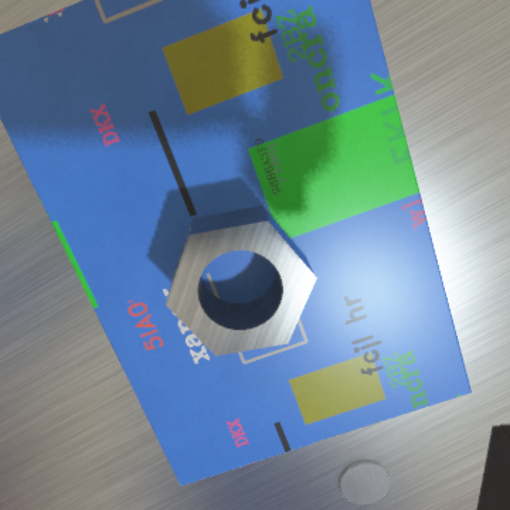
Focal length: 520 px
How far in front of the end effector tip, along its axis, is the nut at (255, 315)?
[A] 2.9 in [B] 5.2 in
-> [A] 2.9 in
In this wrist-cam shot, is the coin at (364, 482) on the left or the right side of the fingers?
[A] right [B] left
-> [A] right
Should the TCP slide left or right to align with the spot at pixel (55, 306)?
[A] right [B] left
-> [B] left
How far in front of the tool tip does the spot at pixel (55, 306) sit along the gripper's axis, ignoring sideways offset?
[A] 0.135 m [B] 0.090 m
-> [A] 0.135 m
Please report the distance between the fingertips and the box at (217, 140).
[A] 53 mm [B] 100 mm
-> [B] 100 mm
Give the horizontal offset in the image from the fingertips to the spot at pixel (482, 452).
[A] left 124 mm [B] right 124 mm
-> [B] right 124 mm
